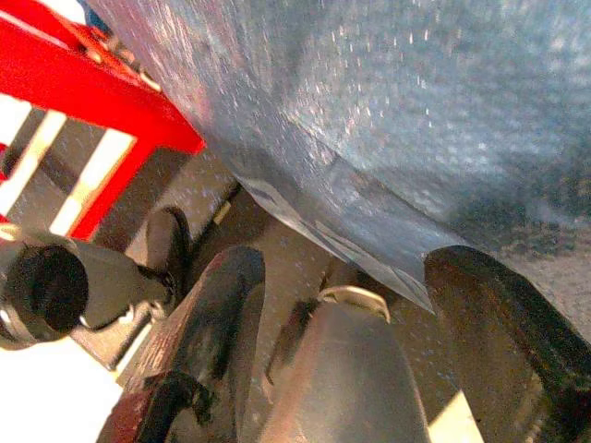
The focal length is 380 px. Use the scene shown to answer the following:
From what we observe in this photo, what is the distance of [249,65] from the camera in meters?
0.111

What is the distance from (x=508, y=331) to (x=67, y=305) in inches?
14.36

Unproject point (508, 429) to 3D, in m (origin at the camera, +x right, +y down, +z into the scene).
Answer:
(0.037, 0.037, 0.066)

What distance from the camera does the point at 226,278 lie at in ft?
0.248

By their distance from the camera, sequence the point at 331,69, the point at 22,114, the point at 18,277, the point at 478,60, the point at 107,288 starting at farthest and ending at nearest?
the point at 22,114, the point at 107,288, the point at 18,277, the point at 331,69, the point at 478,60

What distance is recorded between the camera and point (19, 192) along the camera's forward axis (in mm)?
692

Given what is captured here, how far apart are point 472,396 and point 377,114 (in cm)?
6.7

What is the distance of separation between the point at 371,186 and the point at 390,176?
0.020 meters

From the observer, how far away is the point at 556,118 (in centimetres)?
6.4

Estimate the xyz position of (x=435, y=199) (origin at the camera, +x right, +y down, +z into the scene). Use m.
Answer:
(0.039, -0.005, 0.106)

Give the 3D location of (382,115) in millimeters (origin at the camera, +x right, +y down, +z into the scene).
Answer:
(21, -25, 91)

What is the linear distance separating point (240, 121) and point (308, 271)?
1.499ft

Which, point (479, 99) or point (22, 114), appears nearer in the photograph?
point (479, 99)

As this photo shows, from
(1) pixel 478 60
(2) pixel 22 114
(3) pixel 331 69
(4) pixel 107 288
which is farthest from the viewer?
(2) pixel 22 114

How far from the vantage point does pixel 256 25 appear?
0.308 ft

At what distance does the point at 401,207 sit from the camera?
0.428ft

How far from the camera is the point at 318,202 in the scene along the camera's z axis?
18.8cm

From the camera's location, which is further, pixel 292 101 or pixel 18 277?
pixel 18 277

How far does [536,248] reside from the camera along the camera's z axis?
9.5 cm

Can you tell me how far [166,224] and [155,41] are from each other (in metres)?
0.477

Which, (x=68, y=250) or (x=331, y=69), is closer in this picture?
(x=331, y=69)

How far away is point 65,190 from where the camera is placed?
670 millimetres

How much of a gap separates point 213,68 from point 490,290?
130 mm
